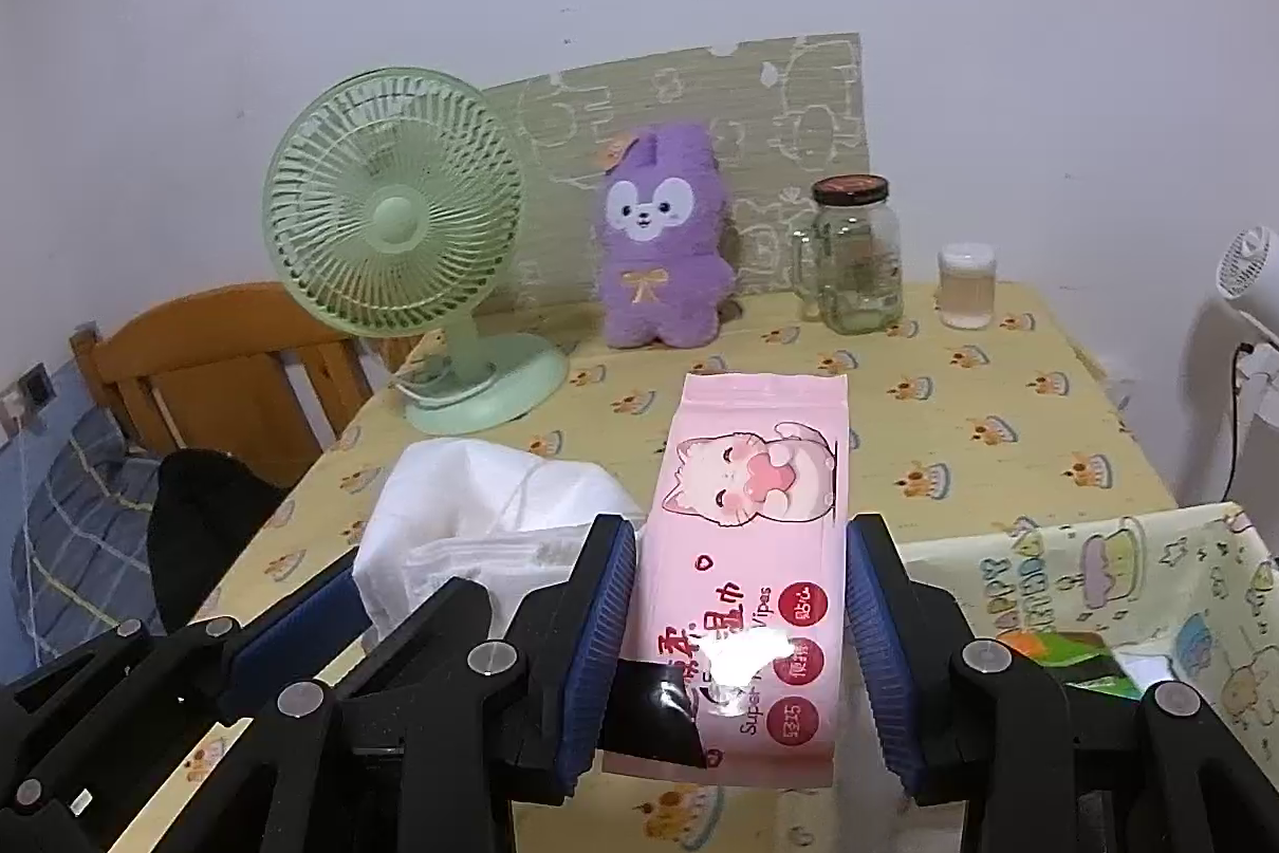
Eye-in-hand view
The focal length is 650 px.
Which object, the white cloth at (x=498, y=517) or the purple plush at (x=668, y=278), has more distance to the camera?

the purple plush

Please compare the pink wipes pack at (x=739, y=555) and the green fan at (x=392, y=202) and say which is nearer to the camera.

the pink wipes pack

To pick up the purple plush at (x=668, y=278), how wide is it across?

11.7 centimeters

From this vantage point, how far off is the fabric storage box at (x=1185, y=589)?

23.2 centimeters

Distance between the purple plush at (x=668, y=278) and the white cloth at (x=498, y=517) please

47.2 centimeters

